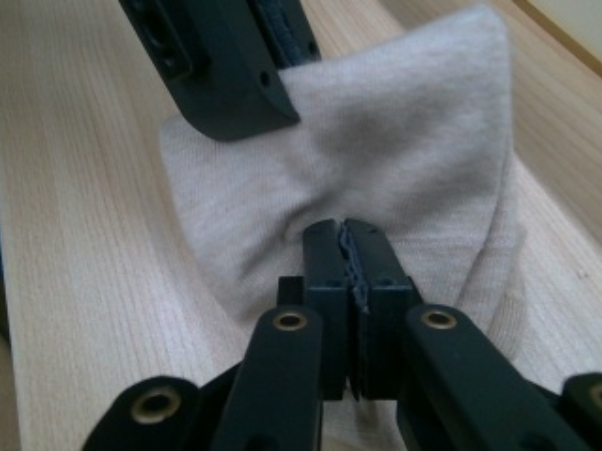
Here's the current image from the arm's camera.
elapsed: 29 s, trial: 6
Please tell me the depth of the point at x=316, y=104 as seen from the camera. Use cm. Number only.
7.7
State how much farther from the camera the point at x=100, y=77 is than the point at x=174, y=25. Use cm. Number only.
9.7
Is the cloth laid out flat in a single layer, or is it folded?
The cloth is folded over into layers.
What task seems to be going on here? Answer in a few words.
Folding or handling a cloth
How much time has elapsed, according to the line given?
The elapsed time is 29 seconds.
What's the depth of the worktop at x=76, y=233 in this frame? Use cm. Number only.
13.8
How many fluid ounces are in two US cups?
16 fluid ounces
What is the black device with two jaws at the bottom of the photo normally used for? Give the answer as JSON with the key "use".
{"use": "gripping and holding objects"}
